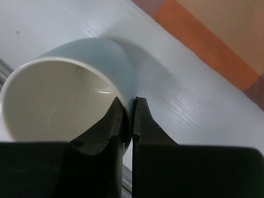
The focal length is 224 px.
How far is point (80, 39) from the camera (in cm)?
22.9
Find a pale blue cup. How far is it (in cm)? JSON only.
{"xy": [62, 93], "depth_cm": 19.2}
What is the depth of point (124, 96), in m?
0.125
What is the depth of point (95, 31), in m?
0.222
